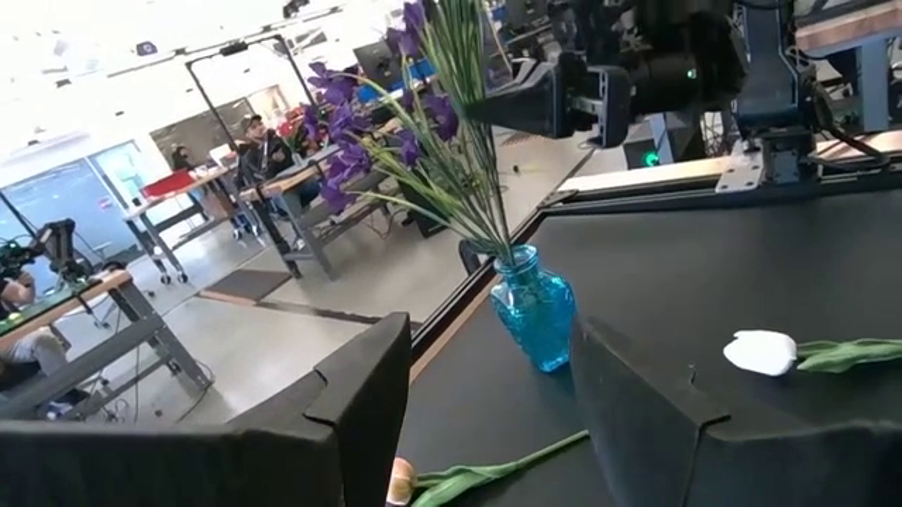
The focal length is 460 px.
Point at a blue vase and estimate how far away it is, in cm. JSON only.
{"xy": [533, 302], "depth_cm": 45.9}
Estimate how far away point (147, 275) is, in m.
4.802
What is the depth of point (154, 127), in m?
4.550
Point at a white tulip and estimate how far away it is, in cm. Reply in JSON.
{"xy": [758, 351], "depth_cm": 37.3}
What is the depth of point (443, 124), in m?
0.384
